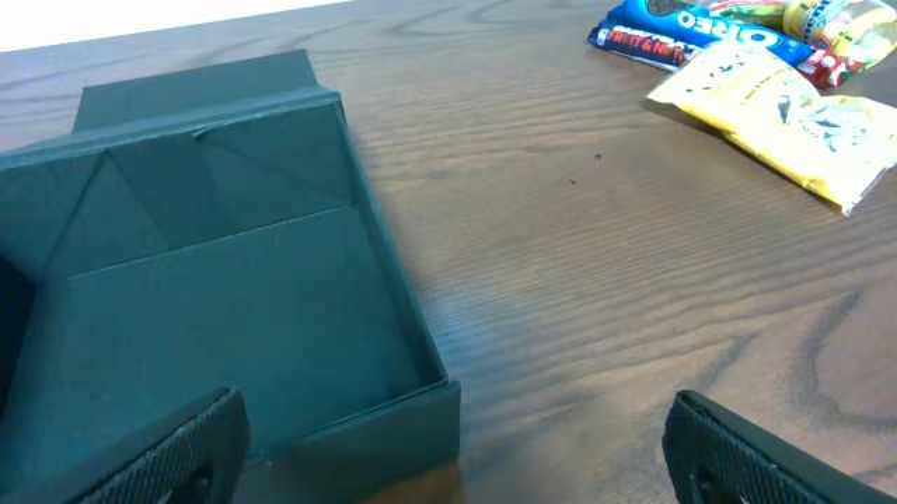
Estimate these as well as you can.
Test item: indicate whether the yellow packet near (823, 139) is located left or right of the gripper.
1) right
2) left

1

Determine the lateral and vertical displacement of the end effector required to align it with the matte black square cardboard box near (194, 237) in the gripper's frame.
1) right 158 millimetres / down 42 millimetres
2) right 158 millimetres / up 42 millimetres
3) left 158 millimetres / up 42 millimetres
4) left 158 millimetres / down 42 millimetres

4

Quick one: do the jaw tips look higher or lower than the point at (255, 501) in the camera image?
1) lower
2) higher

2

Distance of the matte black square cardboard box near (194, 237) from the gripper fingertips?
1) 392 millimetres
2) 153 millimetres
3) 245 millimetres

3

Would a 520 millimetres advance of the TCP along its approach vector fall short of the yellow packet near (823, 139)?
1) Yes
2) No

2

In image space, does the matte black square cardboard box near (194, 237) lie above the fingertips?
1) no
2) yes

2

